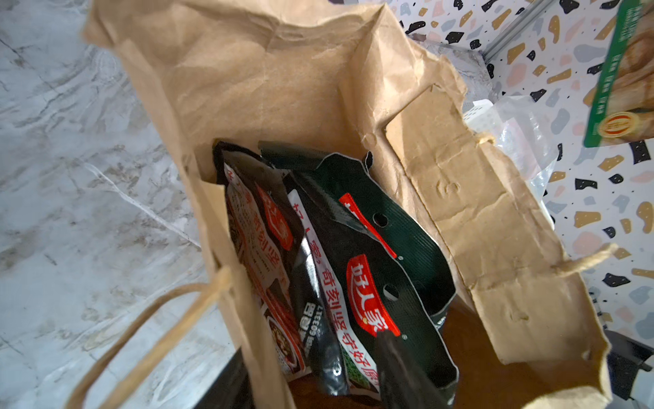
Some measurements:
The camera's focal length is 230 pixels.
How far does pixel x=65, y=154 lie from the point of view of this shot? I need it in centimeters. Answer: approximately 28.5 cm
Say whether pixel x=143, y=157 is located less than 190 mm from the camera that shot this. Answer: nope
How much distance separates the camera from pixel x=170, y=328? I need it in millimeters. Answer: approximately 273 mm
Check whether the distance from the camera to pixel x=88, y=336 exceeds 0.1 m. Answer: yep
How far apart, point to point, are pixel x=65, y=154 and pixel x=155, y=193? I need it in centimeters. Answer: approximately 10.7 cm
